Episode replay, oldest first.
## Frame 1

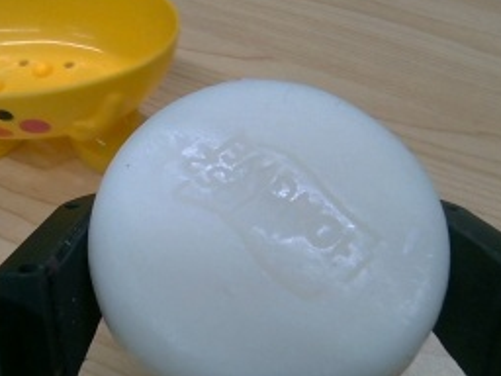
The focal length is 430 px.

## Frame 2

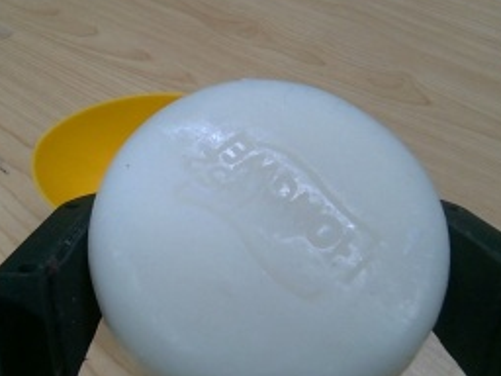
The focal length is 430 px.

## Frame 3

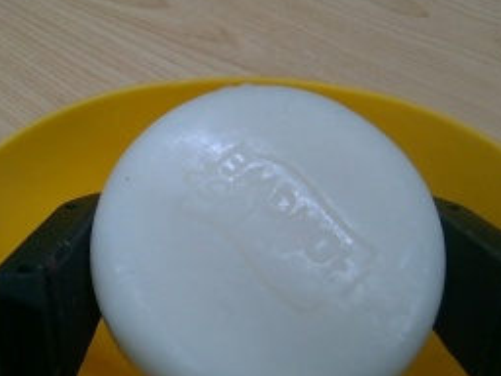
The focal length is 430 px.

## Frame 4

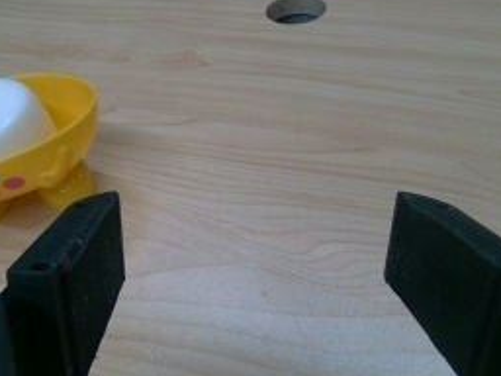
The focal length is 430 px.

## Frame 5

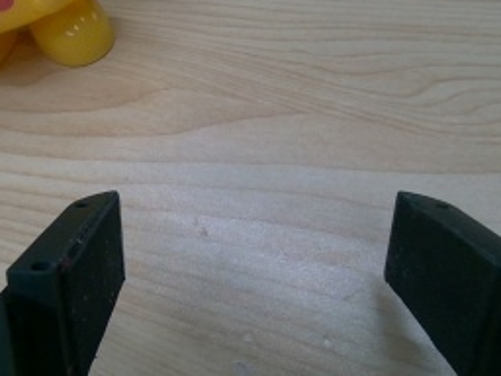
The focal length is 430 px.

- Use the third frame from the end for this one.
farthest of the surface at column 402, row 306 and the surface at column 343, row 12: the surface at column 343, row 12
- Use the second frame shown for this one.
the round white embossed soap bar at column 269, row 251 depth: 0.068 metres
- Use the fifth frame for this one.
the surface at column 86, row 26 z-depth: 0.170 metres
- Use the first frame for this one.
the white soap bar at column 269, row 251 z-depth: 0.068 metres
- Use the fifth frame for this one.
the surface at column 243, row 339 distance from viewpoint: 0.110 metres
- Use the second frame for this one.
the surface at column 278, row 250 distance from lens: 0.068 metres
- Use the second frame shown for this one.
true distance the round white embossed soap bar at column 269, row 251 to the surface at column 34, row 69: 0.263 metres
